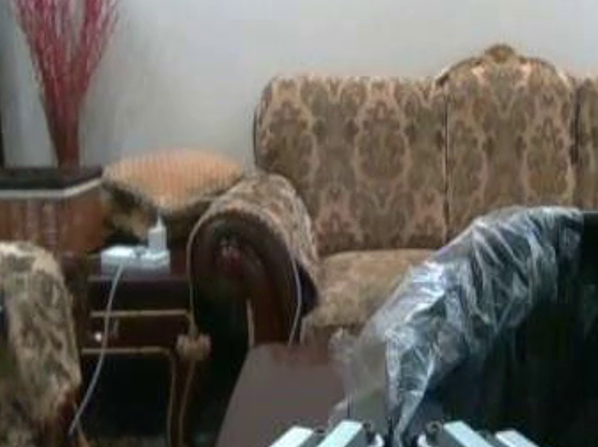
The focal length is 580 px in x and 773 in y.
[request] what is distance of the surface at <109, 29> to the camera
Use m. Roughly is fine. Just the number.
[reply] 2.5
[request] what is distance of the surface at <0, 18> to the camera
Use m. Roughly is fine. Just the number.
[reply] 2.5
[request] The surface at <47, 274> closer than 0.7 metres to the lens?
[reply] No
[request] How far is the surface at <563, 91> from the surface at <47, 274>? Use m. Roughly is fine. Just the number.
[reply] 1.8
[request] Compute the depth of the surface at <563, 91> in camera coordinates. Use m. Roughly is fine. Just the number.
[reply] 2.1
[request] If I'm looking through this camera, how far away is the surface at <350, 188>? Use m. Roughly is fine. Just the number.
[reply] 2.2
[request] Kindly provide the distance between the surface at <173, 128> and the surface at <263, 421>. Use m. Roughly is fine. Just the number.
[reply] 1.7
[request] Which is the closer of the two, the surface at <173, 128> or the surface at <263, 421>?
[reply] surface at <263, 421>
